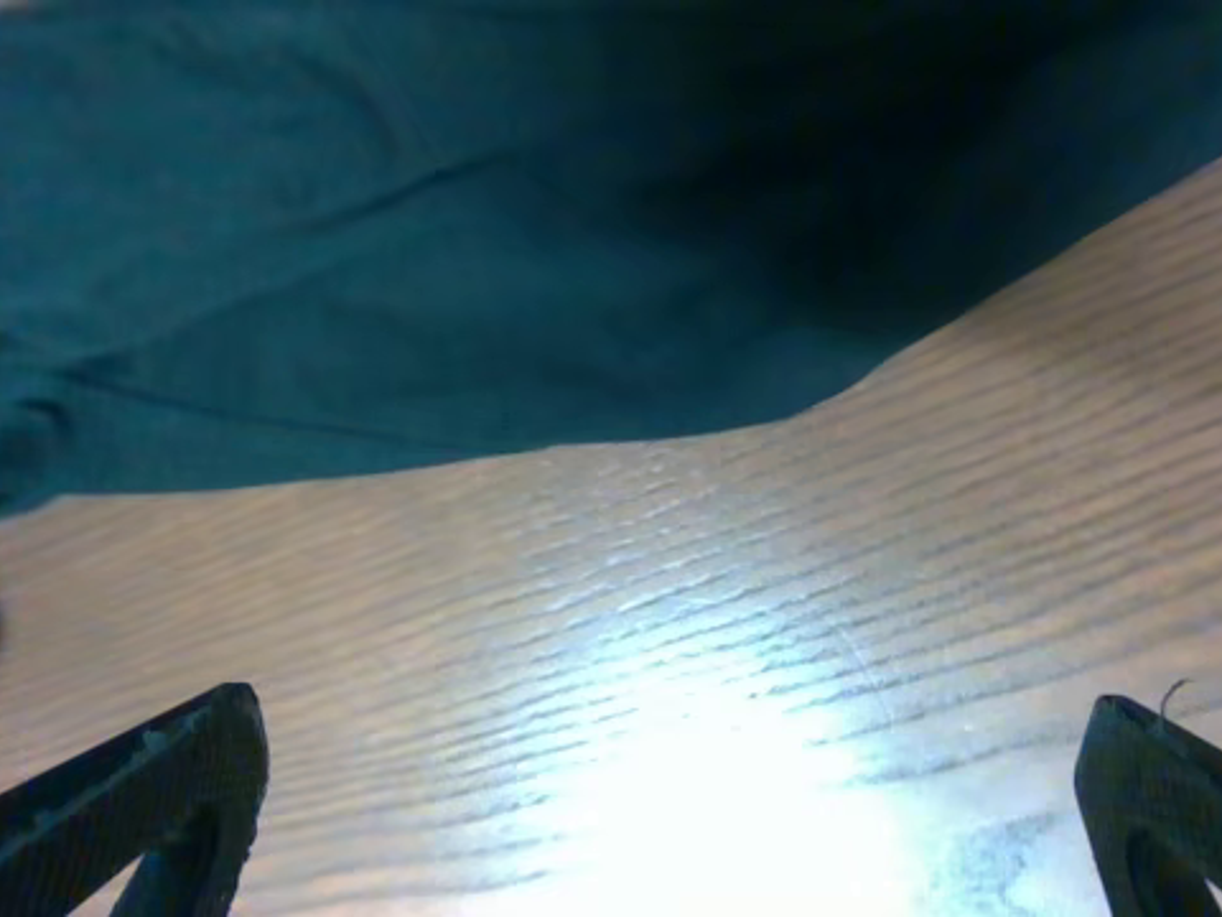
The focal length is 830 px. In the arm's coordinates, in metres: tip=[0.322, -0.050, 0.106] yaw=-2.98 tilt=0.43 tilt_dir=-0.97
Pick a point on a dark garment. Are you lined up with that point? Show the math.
Dark garment: at (291, 238)
Where the gripper would land: (762, 578)
Gap right in the image: about -0.127 m
Gap up in the image: about 0.089 m
Image right, in the arm's axes = (cos(yaw), sin(yaw)) = (cos(-2.98), sin(-2.98)) = (-0.987, -0.161)
Image up, in the arm's axes = (-sin(yaw), cos(yaw)) = (0.161, -0.987)
Move = gap right * image right + gap up * image up = -0.127 * (-0.987, -0.161) + 0.089 * (0.161, -0.987) = (0.140, -0.067) m
New position = tip + move = (0.322, -0.050) + (0.140, -0.067) = (0.462, -0.117) m
Distance to move = sqrt(0.140^2 + (-0.067)^2) = 0.155 m
Lined up (within 0.02 m)? 0.155 >= 0.02, so no
